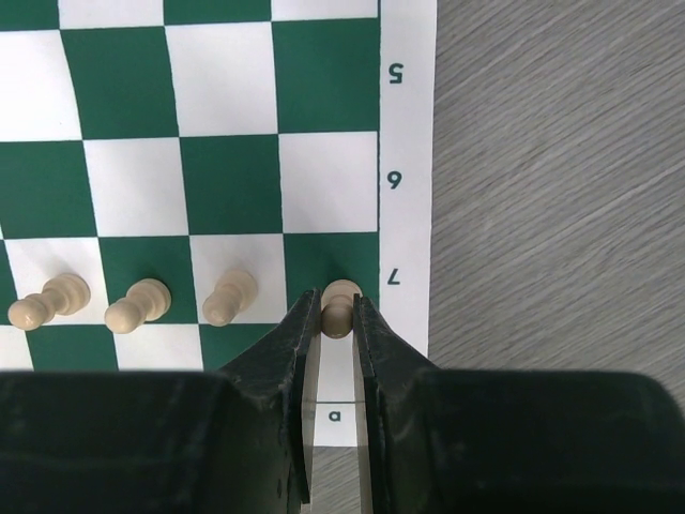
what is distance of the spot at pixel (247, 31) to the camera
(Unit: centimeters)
about 14.3 centimeters
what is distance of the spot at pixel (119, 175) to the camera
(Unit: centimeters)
about 15.7 centimeters
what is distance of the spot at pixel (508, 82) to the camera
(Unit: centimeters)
about 14.7 centimeters
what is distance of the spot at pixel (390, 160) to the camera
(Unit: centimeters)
about 15.3 centimeters
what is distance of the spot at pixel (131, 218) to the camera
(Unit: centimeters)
about 16.1 centimeters
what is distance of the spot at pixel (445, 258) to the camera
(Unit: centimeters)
about 16.2 centimeters
